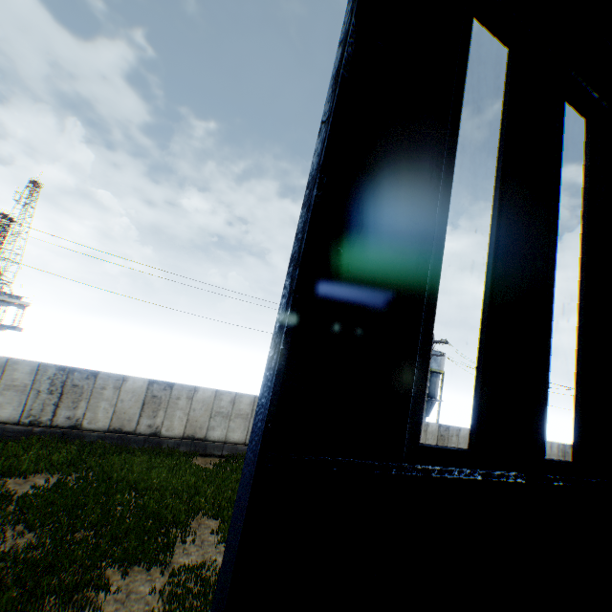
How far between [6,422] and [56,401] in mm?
2006

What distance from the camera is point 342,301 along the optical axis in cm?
206

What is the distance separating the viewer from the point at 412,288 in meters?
2.33

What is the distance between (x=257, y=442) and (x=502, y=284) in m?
2.50

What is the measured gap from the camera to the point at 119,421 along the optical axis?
1605cm

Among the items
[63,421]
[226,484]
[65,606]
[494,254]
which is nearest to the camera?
[494,254]

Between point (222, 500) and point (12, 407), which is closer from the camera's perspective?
point (222, 500)

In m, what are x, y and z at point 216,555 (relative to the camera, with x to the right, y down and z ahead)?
(-2.68, 7.47, 9.17)

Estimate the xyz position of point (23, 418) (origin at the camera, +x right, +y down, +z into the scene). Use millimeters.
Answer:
(-13375, 5318, 14484)

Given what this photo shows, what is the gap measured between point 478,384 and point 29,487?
15487mm

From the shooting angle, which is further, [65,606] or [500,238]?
[65,606]

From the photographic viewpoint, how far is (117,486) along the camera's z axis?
11.8 metres

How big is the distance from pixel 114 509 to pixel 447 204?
13230mm

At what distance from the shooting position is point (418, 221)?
241cm

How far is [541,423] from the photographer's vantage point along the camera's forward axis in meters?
2.84

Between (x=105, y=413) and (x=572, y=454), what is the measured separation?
1869 centimetres

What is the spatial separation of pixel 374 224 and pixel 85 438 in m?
19.0

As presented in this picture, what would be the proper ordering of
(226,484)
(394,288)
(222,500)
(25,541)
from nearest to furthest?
(394,288)
(25,541)
(222,500)
(226,484)

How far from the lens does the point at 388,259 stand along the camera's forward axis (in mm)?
2256

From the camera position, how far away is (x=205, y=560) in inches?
355

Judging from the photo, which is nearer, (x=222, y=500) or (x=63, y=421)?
(x=222, y=500)

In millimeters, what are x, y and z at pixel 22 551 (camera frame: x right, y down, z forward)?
(-7347, 6356, 7930)

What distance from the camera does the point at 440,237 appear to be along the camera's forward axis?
2492 millimetres
